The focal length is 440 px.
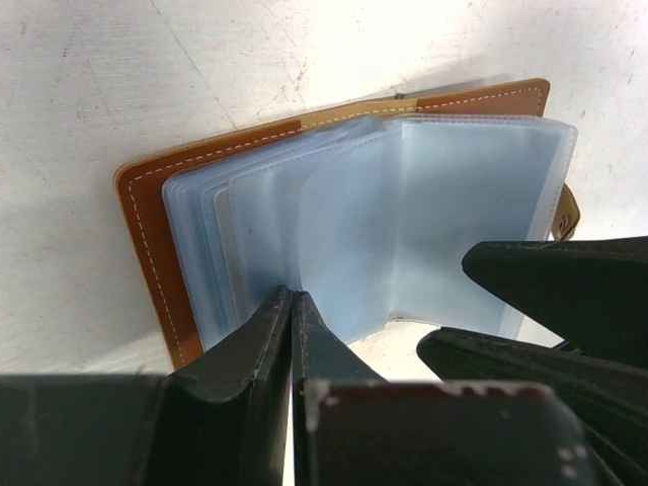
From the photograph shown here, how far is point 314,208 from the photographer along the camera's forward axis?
0.475 ft

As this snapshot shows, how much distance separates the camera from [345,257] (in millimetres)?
163

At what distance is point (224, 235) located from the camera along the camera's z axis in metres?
0.129

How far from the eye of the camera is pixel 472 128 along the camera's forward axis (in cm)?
14.8

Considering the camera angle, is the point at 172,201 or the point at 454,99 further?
the point at 454,99

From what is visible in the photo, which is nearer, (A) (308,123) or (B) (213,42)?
(B) (213,42)

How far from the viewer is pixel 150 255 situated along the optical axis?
0.128 meters

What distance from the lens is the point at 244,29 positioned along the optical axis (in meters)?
0.116

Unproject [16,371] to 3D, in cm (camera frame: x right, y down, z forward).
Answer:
(-9.1, 3.8, 12.4)

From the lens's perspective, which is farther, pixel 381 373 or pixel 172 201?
pixel 381 373

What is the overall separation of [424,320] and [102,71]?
152mm

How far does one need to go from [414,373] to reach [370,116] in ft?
0.558

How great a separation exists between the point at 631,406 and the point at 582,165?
0.654ft

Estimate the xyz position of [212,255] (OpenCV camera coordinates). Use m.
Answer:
(-0.034, 0.004, 0.131)

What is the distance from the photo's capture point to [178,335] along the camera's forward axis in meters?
0.147

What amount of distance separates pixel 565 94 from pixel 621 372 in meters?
0.158

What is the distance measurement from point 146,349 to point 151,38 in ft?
0.320

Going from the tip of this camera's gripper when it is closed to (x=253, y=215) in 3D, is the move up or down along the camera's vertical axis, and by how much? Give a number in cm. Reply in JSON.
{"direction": "up", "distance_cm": 2.7}

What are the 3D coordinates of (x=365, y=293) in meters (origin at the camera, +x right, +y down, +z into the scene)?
(0.016, 0.020, 0.179)

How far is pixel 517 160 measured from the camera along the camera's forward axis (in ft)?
0.487

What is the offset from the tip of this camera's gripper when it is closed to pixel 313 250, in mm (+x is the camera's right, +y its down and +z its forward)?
(7, -16, 3)

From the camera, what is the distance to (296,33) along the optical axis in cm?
12.5

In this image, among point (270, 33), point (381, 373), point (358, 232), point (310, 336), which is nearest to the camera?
point (310, 336)

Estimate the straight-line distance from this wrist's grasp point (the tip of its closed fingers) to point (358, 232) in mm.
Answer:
35

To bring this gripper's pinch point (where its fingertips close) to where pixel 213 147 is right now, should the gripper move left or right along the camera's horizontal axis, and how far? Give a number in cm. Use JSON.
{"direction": "left", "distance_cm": 2.1}

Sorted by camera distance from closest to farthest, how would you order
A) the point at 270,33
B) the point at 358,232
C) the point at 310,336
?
the point at 310,336 → the point at 270,33 → the point at 358,232

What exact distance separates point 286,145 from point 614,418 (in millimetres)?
110
